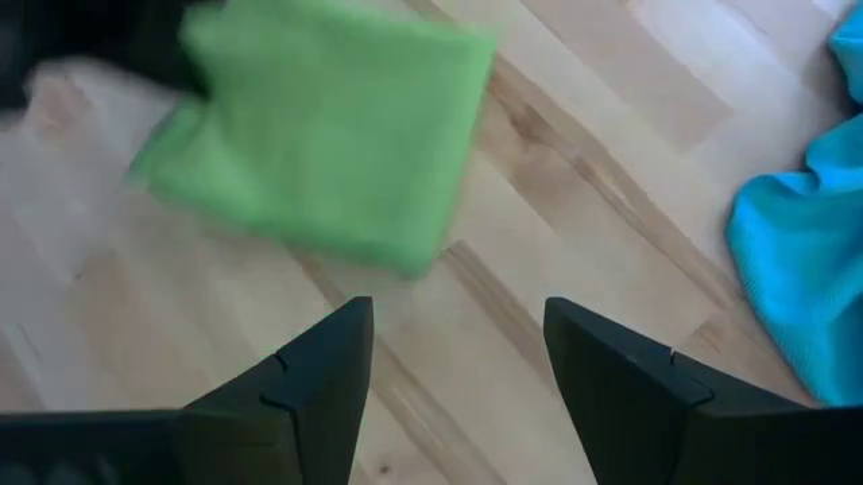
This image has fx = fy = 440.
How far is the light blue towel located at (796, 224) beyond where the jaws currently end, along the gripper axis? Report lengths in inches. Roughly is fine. about 5 in
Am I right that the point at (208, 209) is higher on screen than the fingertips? yes
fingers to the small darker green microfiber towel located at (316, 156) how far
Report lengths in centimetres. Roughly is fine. about 19 cm
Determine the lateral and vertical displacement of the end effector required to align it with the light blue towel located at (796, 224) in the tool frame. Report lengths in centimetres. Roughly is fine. 19 cm to the right; 2 cm down
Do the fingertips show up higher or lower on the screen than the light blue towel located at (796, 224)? lower
